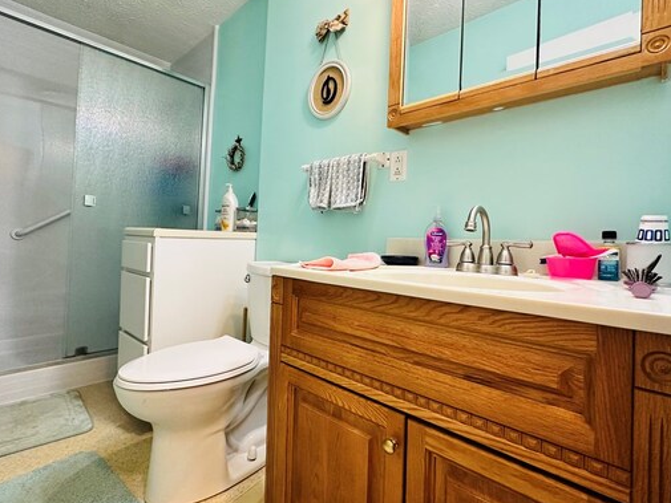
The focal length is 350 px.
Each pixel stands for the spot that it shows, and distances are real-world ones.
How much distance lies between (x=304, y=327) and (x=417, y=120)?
797mm

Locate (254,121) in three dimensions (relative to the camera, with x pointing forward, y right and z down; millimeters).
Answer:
(2086, -496, -799)

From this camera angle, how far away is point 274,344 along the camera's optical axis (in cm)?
92

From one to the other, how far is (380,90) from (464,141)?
42 cm

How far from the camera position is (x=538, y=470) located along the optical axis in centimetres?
50

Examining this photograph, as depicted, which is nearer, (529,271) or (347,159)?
(529,271)

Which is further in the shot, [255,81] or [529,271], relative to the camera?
[255,81]

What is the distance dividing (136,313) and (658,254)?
1883 mm

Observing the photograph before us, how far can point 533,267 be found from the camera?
0.97 metres

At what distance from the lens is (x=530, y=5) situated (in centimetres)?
100

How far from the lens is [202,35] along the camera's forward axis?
7.96ft

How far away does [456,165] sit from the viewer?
115 cm

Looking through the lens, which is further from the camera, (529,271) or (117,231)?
(117,231)

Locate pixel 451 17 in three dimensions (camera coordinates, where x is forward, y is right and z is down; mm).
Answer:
(1155, 392, -797)

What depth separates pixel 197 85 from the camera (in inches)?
94.3

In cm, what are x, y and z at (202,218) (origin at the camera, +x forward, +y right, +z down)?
(253, -98, -25)

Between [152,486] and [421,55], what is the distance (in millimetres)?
1703

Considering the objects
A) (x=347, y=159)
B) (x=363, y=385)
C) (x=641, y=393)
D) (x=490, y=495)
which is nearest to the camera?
(x=641, y=393)

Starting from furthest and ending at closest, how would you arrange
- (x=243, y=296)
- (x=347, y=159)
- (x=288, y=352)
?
(x=243, y=296)
(x=347, y=159)
(x=288, y=352)

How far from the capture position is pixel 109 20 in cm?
226

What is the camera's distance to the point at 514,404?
1.69 ft

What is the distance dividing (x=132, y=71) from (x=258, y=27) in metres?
0.84

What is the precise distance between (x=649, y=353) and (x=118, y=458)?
167 cm
